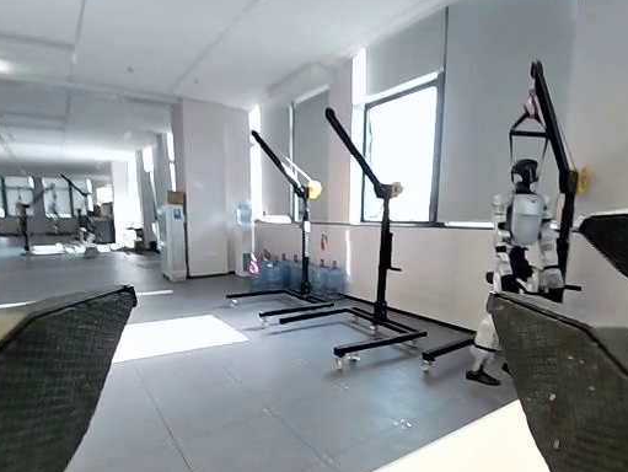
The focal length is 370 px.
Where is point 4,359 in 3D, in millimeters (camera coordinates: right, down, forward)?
(-47, 19, 56)

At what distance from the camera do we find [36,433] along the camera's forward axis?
6.3 centimetres

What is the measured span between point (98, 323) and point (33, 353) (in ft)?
0.064

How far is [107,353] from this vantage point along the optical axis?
8.8 centimetres

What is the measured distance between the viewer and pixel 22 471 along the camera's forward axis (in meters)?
0.059

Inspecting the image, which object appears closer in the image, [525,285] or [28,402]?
[28,402]

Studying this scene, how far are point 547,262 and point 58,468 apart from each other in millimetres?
2259

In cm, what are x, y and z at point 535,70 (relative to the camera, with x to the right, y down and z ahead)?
(102.4, -75.9, 178.6)

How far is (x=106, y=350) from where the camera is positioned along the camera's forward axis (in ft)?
0.286

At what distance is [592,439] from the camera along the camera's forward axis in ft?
0.196

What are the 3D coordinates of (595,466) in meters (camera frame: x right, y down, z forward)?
(0.047, 0.039, 0.059)

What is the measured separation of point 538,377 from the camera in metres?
0.075

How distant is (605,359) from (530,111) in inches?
83.74

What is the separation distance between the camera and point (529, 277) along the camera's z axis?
1.934 meters

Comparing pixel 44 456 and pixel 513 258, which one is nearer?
pixel 44 456

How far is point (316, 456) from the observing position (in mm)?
1518

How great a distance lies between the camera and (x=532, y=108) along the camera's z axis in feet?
6.008

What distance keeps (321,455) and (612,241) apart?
1.635 meters

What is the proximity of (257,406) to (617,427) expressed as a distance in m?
2.095

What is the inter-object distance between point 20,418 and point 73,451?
0.086 feet
